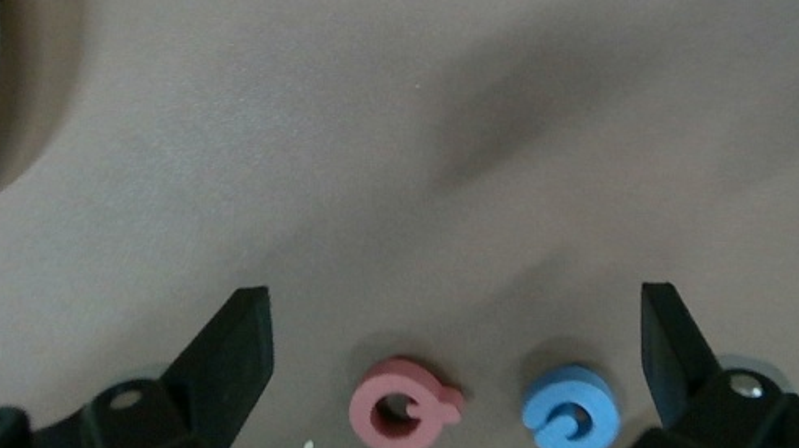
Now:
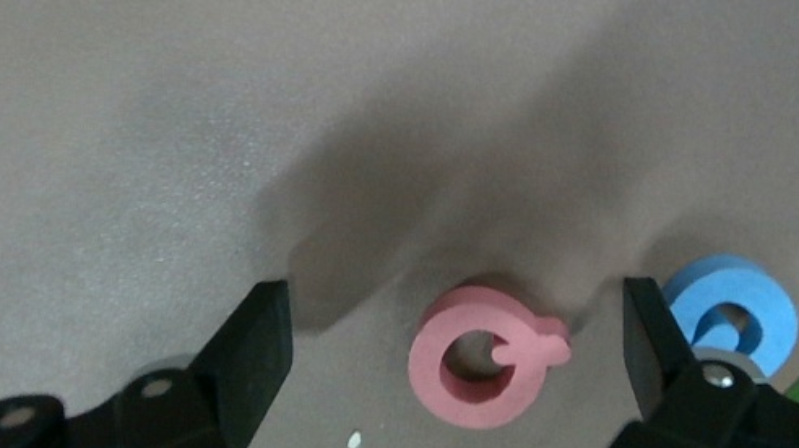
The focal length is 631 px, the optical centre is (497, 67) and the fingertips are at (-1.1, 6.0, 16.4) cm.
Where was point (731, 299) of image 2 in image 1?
[574, 400]
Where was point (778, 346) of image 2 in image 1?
[603, 437]
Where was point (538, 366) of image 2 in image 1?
[436, 422]
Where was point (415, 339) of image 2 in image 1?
[356, 391]
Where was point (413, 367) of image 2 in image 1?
[352, 409]
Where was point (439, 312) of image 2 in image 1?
[375, 376]
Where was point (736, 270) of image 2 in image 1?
[581, 382]
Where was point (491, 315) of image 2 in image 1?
[409, 385]
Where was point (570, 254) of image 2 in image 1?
[470, 349]
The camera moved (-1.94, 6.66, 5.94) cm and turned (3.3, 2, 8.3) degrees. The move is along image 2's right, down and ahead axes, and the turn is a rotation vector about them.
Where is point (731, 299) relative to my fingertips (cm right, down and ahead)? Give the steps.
Same point in image 1: (574, 400)
Lens distortion: small
Corrected for the turn = (574, 400) rotated by (-3.3, -2, -8.3) degrees = (605, 432)
Parallax in y = 432 - 299 = 133 px
Pixels from centre = 432 - 67 = 365 px
Depth = (focal length · move down - pixels from centre · move ahead) / parallax = (631 · 6.66 - 365 · 5.94) / 133 = (4202.46 - 2168.1) / 133 = 2034.36 / 133 = 15.3 cm
Right of the camera = (x - centre x) · depth / focal length = (731 - 497) · 15.3 / 631 = 5.7 cm
Down from the camera = (y - centre y) · depth / focal length = (299 - 67) · 15.3 / 631 = 5.6 cm
From the fingertips = (right, down, depth) - fingertips = (5.7, 5.6, 15.3) - (-1.1, 6.0, 16.4) = (6.8, -0.4, -1.1) cm
Between the fingers? no
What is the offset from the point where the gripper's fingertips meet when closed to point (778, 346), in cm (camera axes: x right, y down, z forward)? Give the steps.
Same point in image 1: (603, 437)
Lens distortion: small
Corrected for the turn = (603, 437) rotated by (-3.3, -2, -8.3) degrees = (640, 466)
Parallax in x = 640 - 778 = -138 px
Pixels from centre = 640 - 497 = 143 px
Depth = (focal length · move right - pixels from centre · move ahead) / parallax = (631 · (-1.94) - 143 · 5.94) / (-138) = (-1224.14 - 849.42) / (-138) = -2073.56 / (-138) = 15.0 cm
Right of the camera = (x - centre x) · depth / focal length = (778 - 497) · 15.0 / 631 = 6.7 cm
Down from the camera = (y - centre y) · depth / focal length = (346 - 67) · 15.0 / 631 = 6.6 cm
From the fingertips = (right, down, depth) - fingertips = (6.7, 6.6, 15.0) - (-1.1, 6.0, 16.4) = (7.8, 0.6, -1.4) cm
Between the fingers? no
